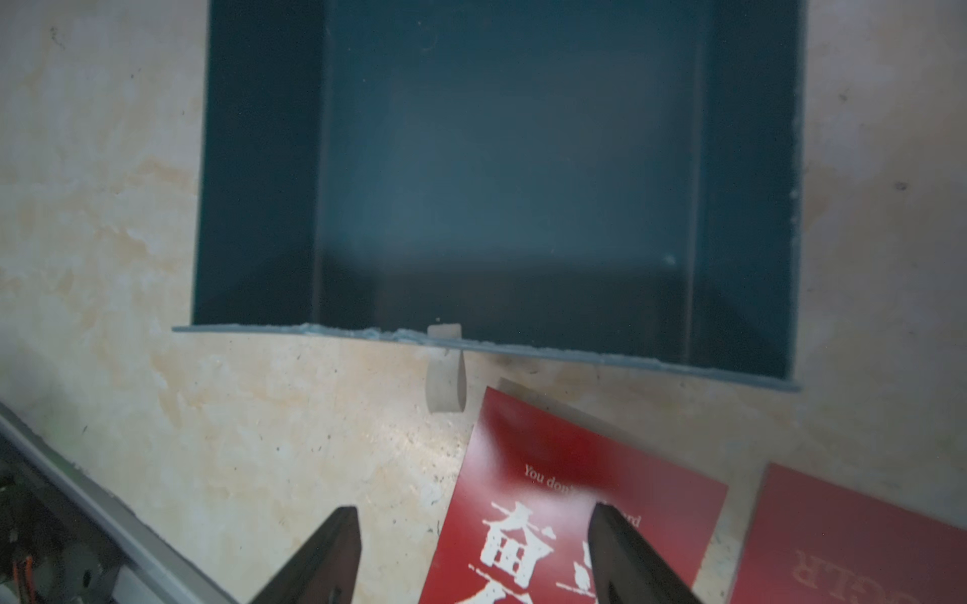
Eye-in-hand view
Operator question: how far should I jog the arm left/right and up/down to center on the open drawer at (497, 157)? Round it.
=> 1 centimeter right, 8 centimeters up.
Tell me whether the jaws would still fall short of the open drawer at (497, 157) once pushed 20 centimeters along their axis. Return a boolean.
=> False
